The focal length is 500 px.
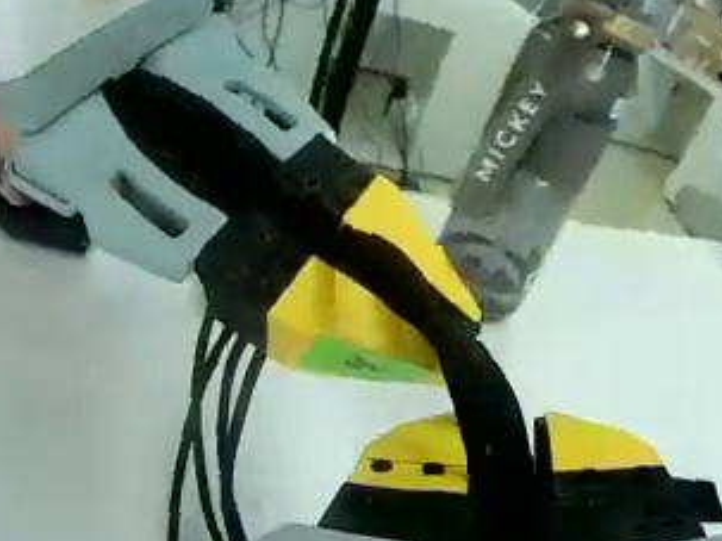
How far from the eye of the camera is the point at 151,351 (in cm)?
26.1

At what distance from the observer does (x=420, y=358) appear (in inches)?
5.07

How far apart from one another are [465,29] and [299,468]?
6.222 feet

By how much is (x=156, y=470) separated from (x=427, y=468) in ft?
0.574

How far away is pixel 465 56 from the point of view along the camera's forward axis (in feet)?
6.014

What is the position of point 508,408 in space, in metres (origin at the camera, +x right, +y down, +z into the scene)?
(0.030, 0.031, 0.104)

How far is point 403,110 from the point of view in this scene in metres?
2.003

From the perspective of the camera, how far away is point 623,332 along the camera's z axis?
365 millimetres

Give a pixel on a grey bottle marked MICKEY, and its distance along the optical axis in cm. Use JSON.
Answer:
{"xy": [537, 170], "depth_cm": 26.1}

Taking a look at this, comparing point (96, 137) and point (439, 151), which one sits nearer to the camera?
point (96, 137)

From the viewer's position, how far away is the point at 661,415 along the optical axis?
29.6 cm

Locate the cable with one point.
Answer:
(458,361)

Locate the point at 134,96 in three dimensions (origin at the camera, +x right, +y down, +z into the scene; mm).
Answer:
(-70, -45, 133)

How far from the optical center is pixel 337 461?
24.0 centimetres

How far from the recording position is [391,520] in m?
0.073

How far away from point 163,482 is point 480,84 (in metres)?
1.975

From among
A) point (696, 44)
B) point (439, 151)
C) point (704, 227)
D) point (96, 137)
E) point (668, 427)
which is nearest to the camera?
point (96, 137)

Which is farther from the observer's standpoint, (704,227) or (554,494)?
(704,227)

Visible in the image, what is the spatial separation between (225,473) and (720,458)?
304mm
